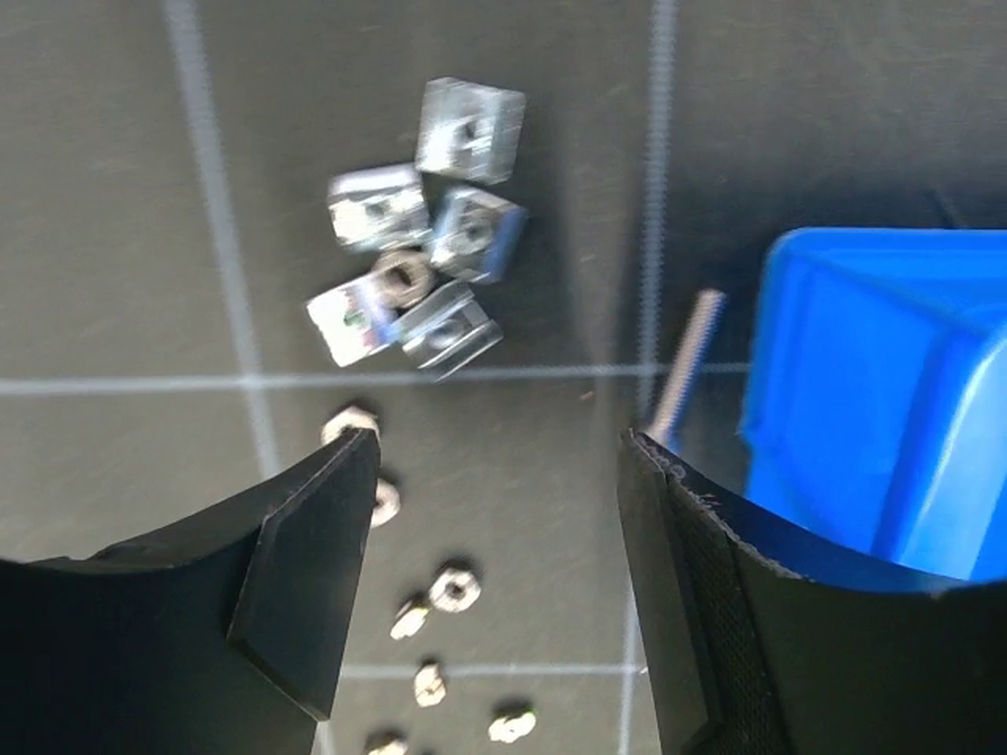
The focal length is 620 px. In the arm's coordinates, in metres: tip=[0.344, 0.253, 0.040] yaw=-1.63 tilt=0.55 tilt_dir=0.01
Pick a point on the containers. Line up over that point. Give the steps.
Containers: at (881, 394)
Spot straight below the gripper: (499, 414)
Error right in the picture ≈ 0.069 m
Error up in the picture ≈ 0.029 m
Picture right, in the arm's axes = (cos(yaw), sin(yaw)) = (cos(-1.63), sin(-1.63)) = (-0.059, -0.998)
Picture up, in the arm's axes = (-sin(yaw), cos(yaw)) = (0.998, -0.059)
Move = error right * picture right + error up * picture up = 0.069 * (-0.059, -0.998) + 0.029 * (0.998, -0.059) = (0.025, -0.071) m
Target = tip + move = (0.344, 0.253) + (0.025, -0.071) = (0.369, 0.182) m
Distance to move = sqrt(0.025^2 + (-0.071)^2) = 0.075 m
Lined up before moving (within 0.02 m)? 0.075 >= 0.02, so no
